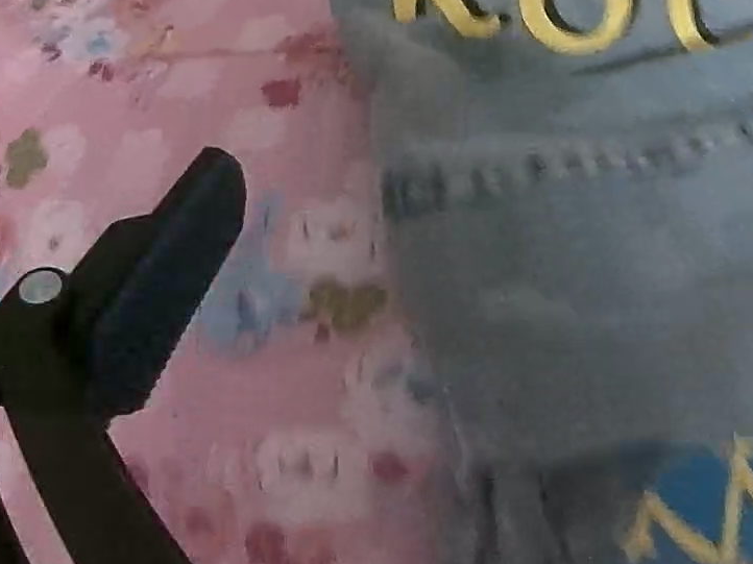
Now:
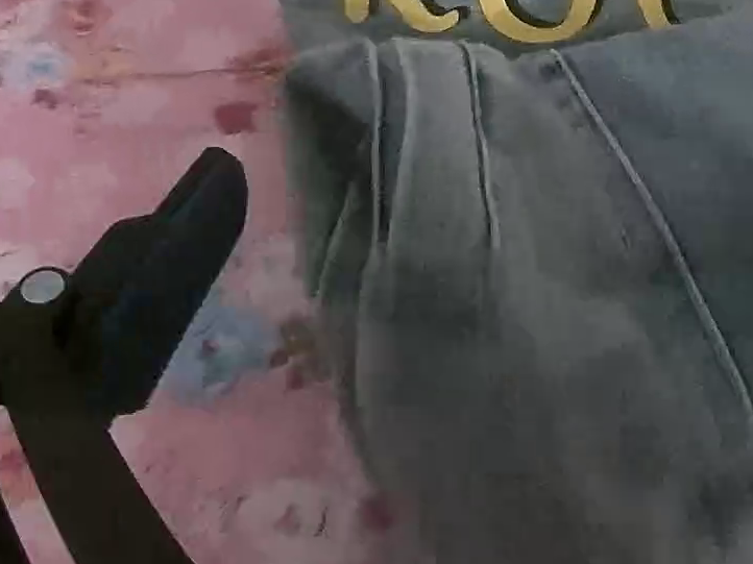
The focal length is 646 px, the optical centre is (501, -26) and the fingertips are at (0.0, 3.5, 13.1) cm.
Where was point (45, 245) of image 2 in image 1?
[93, 206]
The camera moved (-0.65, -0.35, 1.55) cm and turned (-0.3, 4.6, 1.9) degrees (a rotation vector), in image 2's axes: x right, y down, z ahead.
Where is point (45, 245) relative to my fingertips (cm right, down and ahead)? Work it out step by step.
Match in image 1: (93, 206)
Lens distortion: too large to triangulate
Estimated depth ~ 18.0 cm
Right of the camera ~ -17.0 cm
Down from the camera ~ 10.1 cm
From the fingertips = (right, down, depth) - fingertips = (-17.0, 10.1, 18.0) - (0.0, 3.5, 13.1) = (-17.0, 6.6, 4.9) cm
Would the fingertips close on that exact spot? no
